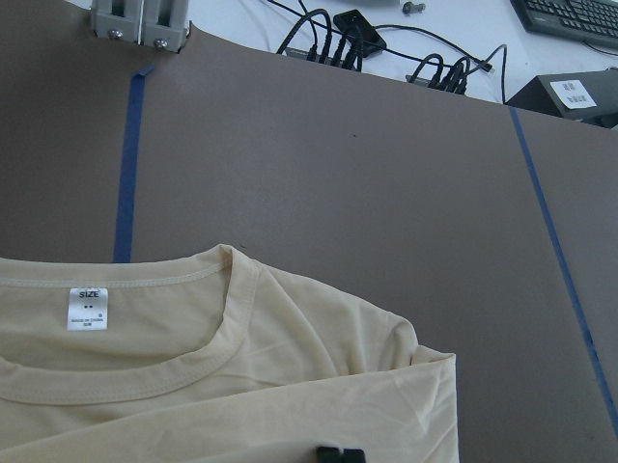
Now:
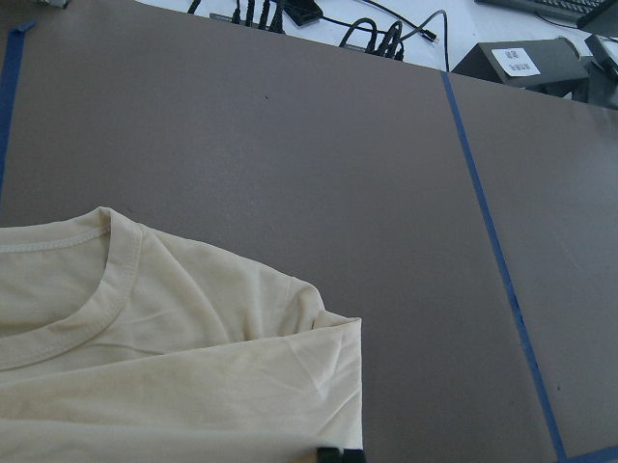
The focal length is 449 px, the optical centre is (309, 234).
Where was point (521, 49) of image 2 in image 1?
[577, 81]
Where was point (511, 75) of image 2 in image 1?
[569, 108]
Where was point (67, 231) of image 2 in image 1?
[191, 267]
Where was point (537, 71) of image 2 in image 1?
[593, 103]
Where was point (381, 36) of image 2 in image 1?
[447, 69]
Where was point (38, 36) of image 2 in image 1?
[154, 80]
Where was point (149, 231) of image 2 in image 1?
[263, 268]
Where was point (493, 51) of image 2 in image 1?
[552, 83]
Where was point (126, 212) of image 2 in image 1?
[240, 249]
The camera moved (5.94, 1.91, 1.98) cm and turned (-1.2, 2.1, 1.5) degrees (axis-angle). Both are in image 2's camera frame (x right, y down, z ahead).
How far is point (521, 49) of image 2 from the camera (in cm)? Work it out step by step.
Match in image 1: (577, 81)
Lens distortion: small
With the camera's turn undone = (577, 81) rotated by (1.2, -2.1, -1.5) degrees = (553, 67)
Parallax in x = 553 - 521 = 32 px
Pixels from centre = 553 - 309 = 244 px
Depth = (focal length × move right - pixels from centre × move ahead) / parallax = (449 × 5.94 - 244 × 1.98) / 32 = (2667.06 - 483.12) / 32 = 2183.94 / 32 = 68.2 cm
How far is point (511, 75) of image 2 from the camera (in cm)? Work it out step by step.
Match in image 1: (569, 108)
Lens distortion: small
With the camera's turn undone = (569, 108) rotated by (1.2, -2.1, -1.5) degrees = (546, 94)
Parallax in x = 546 - 511 = 35 px
Pixels from centre = 546 - 309 = 237 px
Depth = (focal length × move right - pixels from centre × move ahead) / parallax = (449 × 5.94 - 237 × 1.98) / 35 = (2667.06 - 469.26) / 35 = 2197.8 / 35 = 62.8 cm
